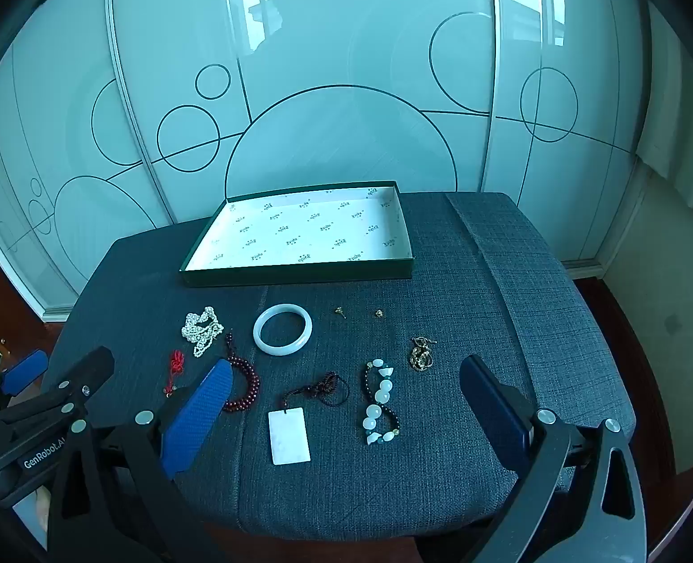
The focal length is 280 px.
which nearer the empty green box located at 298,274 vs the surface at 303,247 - The empty green box located at 298,274
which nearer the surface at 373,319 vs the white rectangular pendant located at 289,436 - The white rectangular pendant located at 289,436
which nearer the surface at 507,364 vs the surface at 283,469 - The surface at 283,469
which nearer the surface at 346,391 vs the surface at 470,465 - The surface at 470,465
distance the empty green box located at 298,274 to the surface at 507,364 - 27.4 cm
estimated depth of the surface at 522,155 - 50.1 cm
